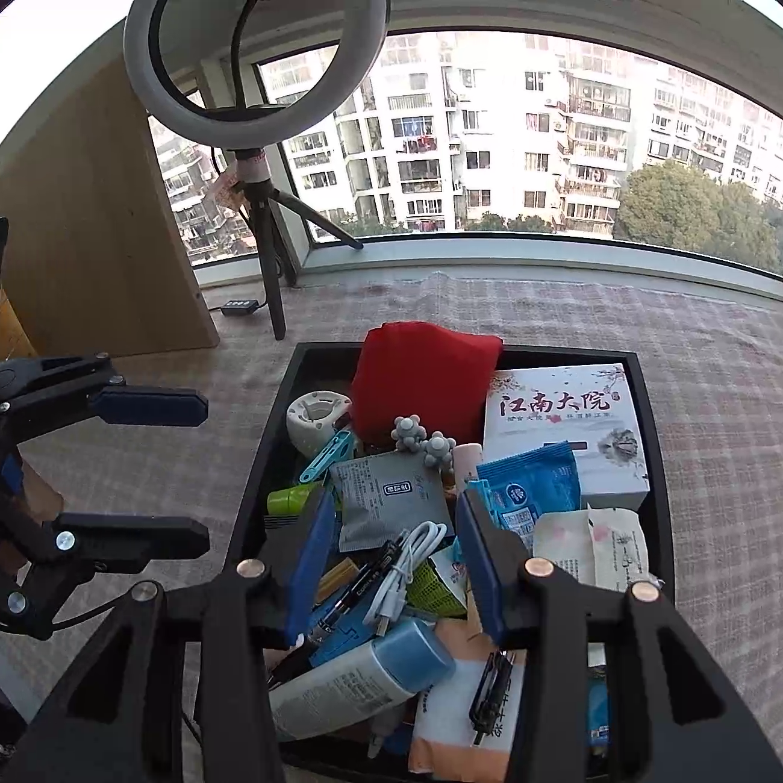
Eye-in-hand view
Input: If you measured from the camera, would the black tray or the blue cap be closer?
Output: The blue cap
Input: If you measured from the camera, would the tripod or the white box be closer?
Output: The white box
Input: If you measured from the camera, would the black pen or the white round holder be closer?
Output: The black pen
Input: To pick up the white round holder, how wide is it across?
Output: 2.2 inches
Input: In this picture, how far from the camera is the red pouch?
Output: 10.9 inches
